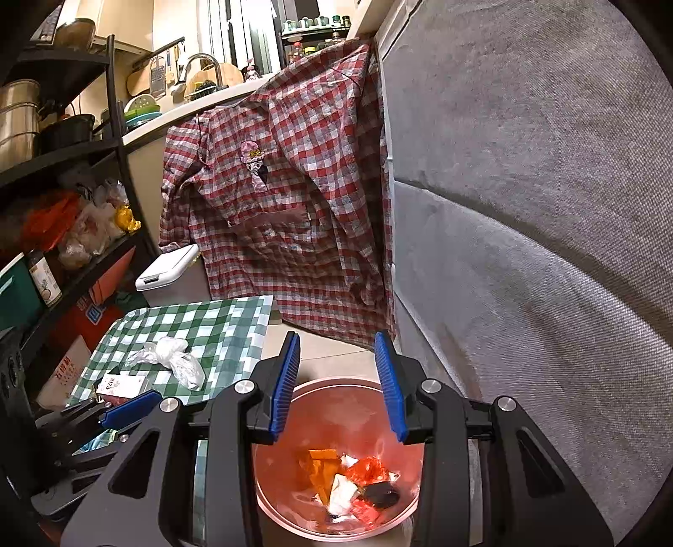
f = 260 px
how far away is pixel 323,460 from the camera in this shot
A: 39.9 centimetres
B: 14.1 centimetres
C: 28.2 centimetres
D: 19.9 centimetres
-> A
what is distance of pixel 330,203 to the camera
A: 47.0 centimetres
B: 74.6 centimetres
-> A
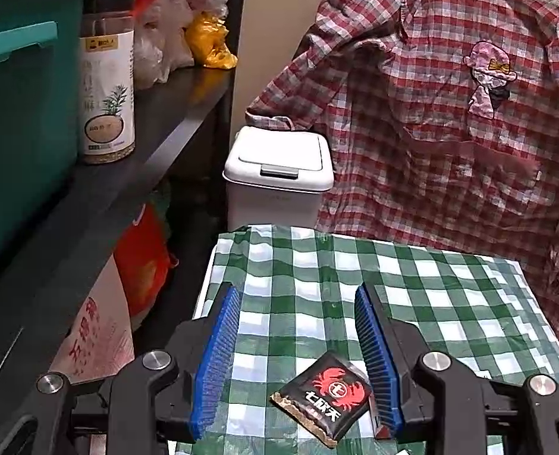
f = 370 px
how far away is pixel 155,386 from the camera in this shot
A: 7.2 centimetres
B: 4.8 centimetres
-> A
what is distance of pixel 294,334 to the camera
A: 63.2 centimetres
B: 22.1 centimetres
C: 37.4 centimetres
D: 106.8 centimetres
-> C
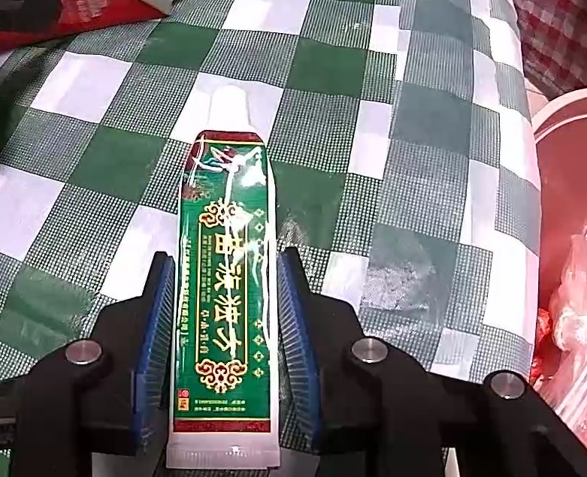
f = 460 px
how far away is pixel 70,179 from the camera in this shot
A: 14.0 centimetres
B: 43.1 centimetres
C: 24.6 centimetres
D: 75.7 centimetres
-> A
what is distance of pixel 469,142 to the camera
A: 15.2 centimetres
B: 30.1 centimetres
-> A
